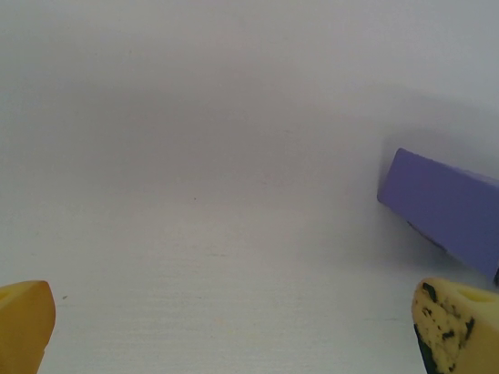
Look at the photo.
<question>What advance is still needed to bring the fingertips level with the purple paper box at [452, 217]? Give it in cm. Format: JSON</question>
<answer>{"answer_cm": 8.8}</answer>
